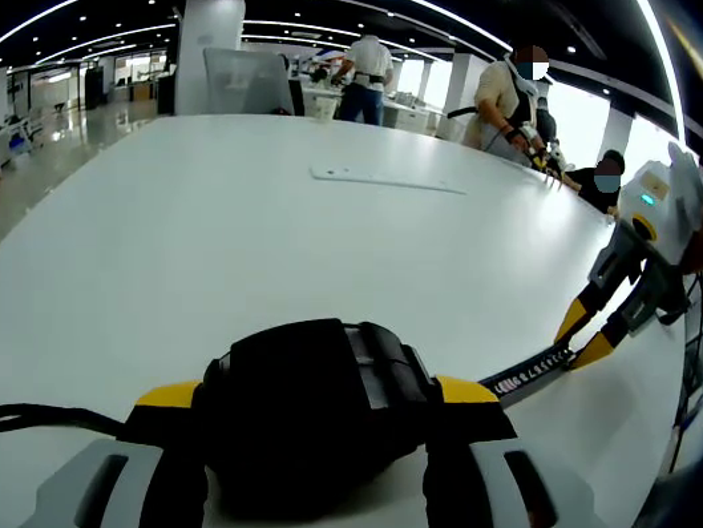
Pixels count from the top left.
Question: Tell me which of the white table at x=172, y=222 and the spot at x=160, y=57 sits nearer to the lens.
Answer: white table at x=172, y=222

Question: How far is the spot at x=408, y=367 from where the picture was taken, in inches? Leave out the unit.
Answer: 3.3

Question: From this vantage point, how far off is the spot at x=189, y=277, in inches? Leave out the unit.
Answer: 8.0

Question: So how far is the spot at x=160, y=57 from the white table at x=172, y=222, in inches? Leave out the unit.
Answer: 253.8

